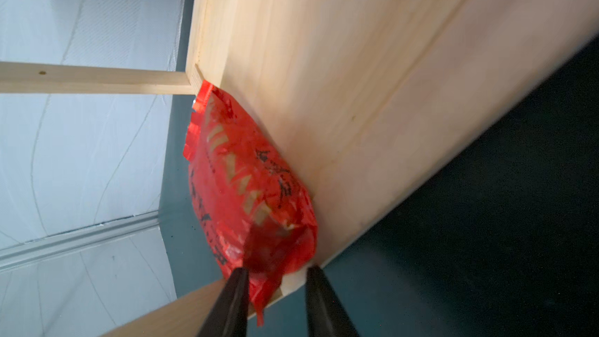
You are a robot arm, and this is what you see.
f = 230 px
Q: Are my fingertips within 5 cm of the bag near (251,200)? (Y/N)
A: Y.
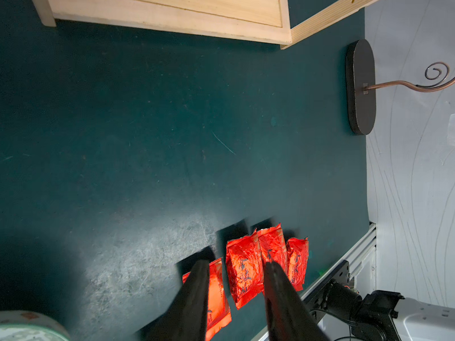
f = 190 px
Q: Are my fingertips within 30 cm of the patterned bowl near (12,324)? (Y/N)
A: Y.
